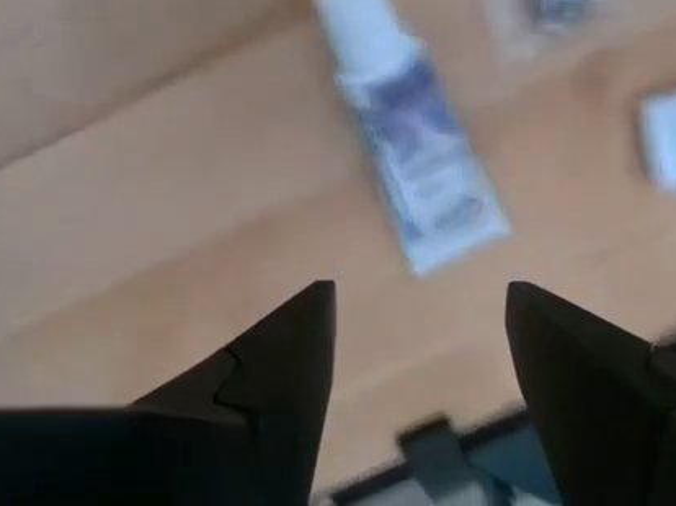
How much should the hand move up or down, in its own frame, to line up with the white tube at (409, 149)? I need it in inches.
0.8 up
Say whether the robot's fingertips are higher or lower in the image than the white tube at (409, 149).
lower
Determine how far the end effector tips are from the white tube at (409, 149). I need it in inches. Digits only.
2.3
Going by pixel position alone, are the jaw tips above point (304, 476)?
yes
